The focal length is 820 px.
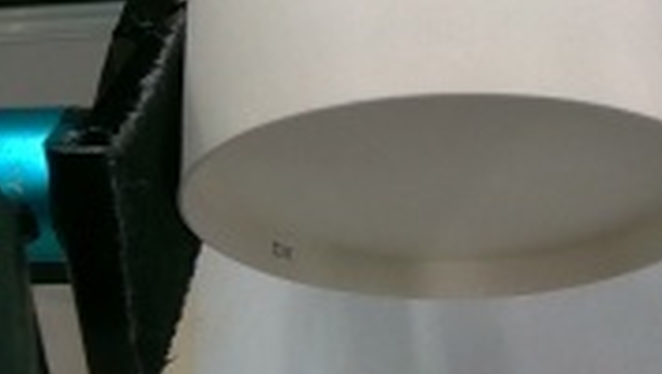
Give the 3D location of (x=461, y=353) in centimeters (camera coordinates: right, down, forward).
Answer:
(3.1, 3.9, 19.5)

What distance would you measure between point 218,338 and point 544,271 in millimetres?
124

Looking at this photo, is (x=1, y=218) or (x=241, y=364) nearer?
(x=1, y=218)

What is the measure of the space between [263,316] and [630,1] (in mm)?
155

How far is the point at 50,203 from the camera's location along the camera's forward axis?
0.08 m

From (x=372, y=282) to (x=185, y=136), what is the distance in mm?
31

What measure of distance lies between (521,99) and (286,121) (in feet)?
0.06

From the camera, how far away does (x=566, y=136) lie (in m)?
0.07

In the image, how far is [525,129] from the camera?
67mm

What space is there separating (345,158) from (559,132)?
19mm

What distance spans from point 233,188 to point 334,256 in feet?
0.06

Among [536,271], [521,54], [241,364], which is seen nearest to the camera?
[521,54]

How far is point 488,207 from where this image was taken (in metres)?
0.08

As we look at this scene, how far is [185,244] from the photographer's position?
0.09 metres

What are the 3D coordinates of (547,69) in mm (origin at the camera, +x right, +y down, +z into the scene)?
(17, -9, 63)

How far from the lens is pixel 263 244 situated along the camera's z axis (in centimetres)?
9.2

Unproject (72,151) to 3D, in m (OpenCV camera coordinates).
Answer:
(-0.023, -0.003, 0.075)

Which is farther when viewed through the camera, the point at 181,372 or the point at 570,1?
the point at 181,372

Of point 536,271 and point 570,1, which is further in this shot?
point 536,271

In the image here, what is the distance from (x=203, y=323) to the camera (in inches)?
8.18

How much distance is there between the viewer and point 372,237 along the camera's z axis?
9.0 centimetres

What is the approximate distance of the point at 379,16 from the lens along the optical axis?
64 millimetres

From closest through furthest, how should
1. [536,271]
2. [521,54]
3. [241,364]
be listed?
[521,54] < [536,271] < [241,364]
